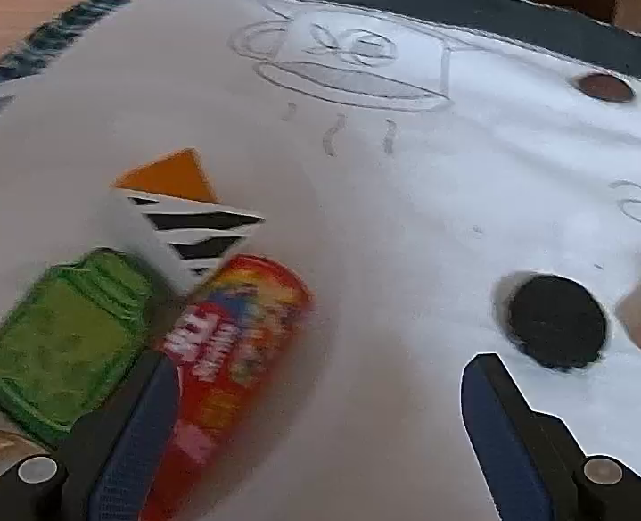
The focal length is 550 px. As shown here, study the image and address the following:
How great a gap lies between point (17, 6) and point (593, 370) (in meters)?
0.458

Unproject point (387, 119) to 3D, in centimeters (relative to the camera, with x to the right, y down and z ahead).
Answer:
(3.5, -7.3, 27.9)

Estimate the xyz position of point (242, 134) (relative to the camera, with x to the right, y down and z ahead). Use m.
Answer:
(-0.038, -0.061, 0.260)

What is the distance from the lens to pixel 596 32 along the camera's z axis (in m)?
0.388

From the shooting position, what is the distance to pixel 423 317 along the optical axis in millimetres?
199

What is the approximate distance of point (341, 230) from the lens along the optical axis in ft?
0.736

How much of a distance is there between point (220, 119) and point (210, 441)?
0.176 metres

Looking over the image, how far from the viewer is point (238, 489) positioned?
0.498 ft

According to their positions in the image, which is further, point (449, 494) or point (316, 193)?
point (316, 193)

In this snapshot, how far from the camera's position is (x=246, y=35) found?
324 mm

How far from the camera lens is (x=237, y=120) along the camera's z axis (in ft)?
0.875

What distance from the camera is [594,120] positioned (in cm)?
29.9

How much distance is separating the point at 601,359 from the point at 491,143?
132mm

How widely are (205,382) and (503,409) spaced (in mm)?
81

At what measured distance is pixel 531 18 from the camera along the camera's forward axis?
0.389m

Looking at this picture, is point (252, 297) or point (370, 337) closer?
point (252, 297)

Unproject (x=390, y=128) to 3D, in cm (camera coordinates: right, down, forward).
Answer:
(3.6, -6.7, 27.4)

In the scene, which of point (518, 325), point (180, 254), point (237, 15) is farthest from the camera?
point (237, 15)

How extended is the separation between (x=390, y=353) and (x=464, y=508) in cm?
6.0

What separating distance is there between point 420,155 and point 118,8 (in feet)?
0.776

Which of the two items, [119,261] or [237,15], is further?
[237,15]

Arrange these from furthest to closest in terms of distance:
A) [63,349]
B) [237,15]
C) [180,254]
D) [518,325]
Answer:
[237,15] > [518,325] > [180,254] > [63,349]

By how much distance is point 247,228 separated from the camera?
7.24 inches
